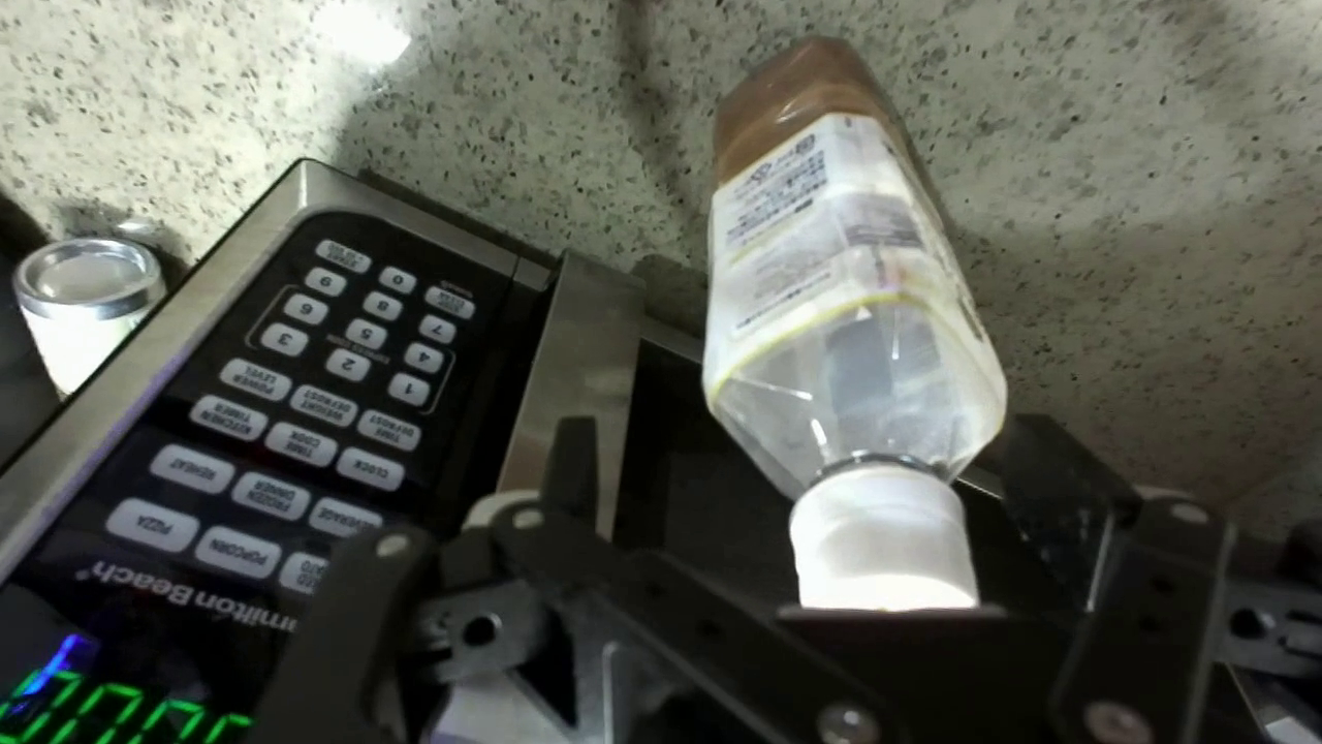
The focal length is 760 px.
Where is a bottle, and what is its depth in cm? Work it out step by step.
Location: (851, 368)
Edges: (707, 396), (968, 290)
Size in pixels = √((968 - 707)² + (396 - 290)²) = 282 px
Actual size ≈ 6.3 cm
Depth = focal length · actual size / size in pixels = 760 · 6.3 / 282 = 17.0 cm
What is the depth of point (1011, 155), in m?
0.303
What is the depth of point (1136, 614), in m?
0.087
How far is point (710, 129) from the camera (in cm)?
30.3
